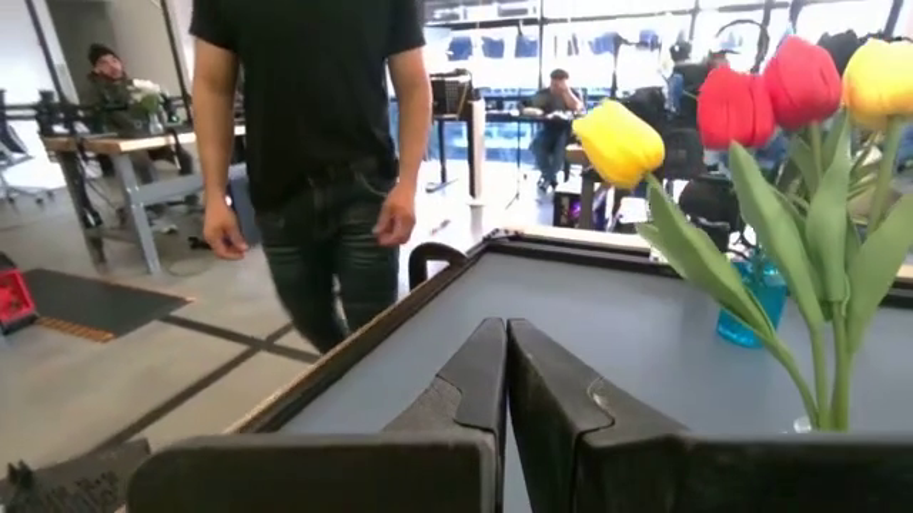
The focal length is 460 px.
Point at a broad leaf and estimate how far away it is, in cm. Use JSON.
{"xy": [765, 214], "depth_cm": 22.8}
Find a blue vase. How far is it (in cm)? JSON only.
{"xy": [762, 278], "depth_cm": 52.0}
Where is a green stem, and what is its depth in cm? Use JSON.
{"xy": [892, 134], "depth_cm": 22.4}
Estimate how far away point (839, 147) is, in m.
0.23
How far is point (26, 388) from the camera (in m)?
1.91
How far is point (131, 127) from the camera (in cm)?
281.4
